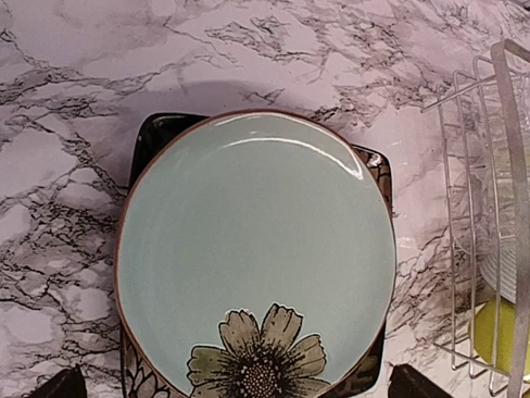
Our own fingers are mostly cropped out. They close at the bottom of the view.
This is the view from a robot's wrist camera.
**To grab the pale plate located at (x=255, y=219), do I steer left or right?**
right

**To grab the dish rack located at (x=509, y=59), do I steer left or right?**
right

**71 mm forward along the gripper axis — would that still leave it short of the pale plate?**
yep

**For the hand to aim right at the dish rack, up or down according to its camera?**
up

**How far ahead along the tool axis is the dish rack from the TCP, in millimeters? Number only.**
191

